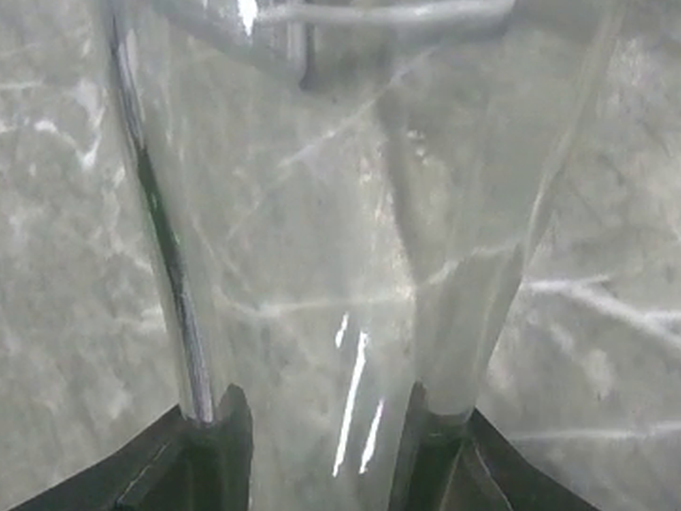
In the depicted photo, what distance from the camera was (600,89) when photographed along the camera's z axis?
0.525 ft

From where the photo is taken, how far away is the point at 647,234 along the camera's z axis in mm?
153

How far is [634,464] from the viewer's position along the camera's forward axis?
0.492 ft

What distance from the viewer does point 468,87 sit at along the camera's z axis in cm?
17.2

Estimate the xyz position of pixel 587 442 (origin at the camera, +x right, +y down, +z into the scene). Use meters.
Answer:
(0.048, 0.036, 0.154)

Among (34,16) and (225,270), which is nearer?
(225,270)

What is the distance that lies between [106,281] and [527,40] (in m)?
0.119

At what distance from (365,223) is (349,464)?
0.053 meters

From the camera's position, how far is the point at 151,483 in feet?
0.329

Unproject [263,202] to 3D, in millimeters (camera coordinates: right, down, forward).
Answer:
(-17, -12, 189)

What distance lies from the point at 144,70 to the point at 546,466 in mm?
134

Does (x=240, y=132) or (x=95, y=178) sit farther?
(x=95, y=178)

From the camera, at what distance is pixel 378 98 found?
0.178m

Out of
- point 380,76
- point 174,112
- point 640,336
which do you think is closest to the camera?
point 640,336

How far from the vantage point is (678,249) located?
15.0cm

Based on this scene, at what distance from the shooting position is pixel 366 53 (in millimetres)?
179

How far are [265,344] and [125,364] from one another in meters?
0.042

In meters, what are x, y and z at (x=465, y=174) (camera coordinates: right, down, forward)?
(0.026, -0.017, 0.172)

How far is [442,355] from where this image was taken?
17.0cm

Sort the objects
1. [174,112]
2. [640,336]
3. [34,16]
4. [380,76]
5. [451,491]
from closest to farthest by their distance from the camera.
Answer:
[451,491] → [640,336] → [380,76] → [174,112] → [34,16]

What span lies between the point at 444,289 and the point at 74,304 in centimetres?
10.2

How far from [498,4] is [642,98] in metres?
0.036
